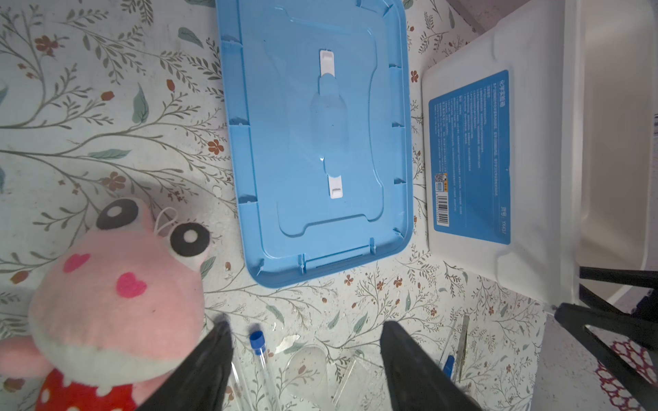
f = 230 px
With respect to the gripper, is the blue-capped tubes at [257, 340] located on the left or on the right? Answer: left
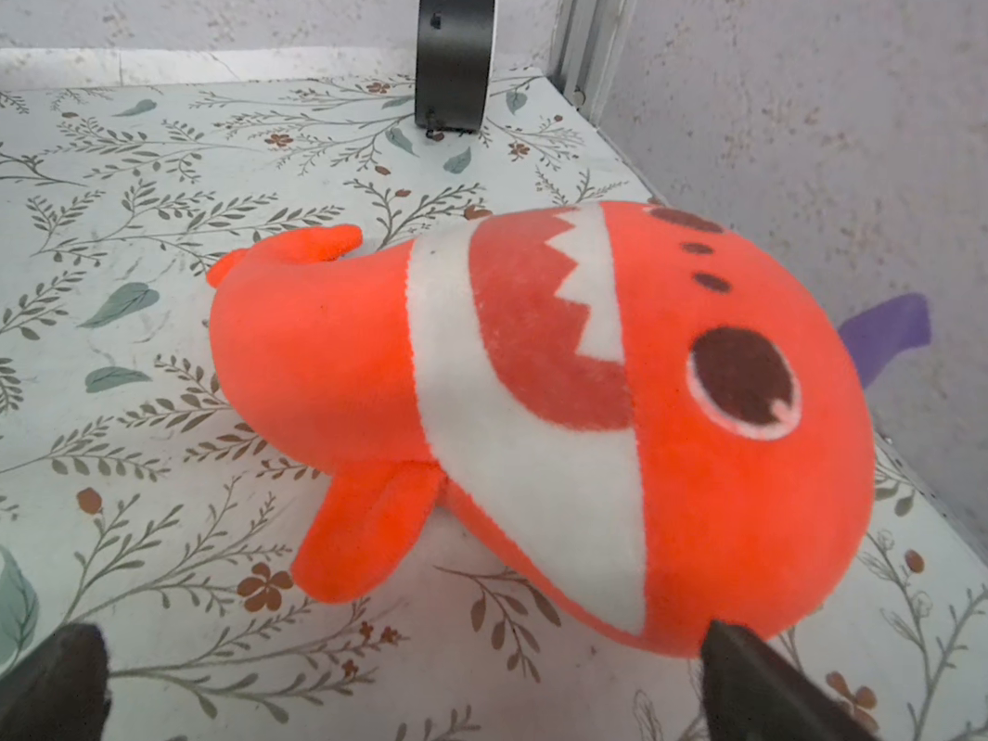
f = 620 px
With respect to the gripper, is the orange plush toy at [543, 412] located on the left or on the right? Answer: right
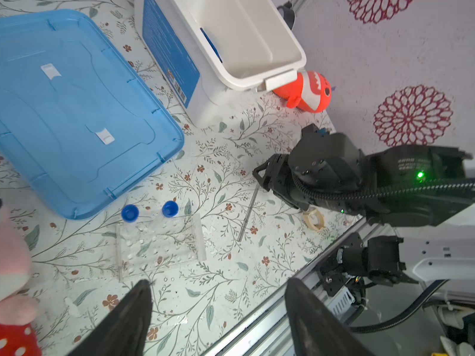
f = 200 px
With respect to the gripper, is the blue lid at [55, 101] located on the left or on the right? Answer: left
